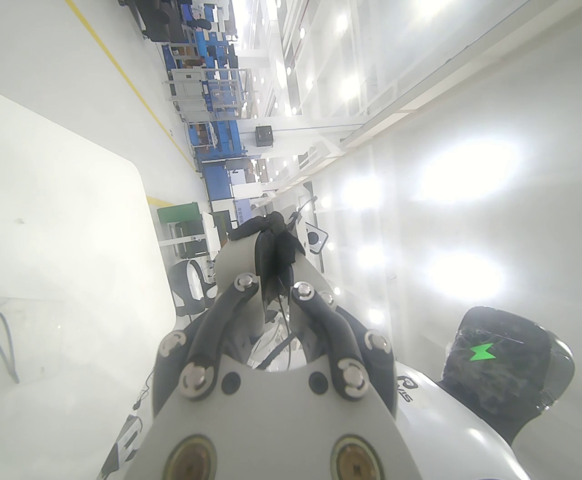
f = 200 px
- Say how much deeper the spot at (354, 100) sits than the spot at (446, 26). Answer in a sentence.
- The spot at (354, 100) is more remote from the camera than the spot at (446, 26) by 1.99 meters.
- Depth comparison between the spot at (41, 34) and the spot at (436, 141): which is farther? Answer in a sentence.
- Given the spot at (41, 34) and the spot at (436, 141), the farther one from the lens is the spot at (436, 141).
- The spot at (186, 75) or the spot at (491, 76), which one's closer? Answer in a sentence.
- Between the spot at (491, 76) and the spot at (186, 75), the one that comes first in depth is the spot at (491, 76).
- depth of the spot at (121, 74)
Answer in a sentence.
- The z-distance from the camera to the spot at (121, 74) is 2.19 meters.
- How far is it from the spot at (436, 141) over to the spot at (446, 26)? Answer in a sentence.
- The vector from the spot at (436, 141) to the spot at (446, 26) has a length of 1.35 meters.
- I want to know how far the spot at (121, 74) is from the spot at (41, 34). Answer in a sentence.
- Measured point to point, the spot at (121, 74) and the spot at (41, 34) are 1.18 meters apart.
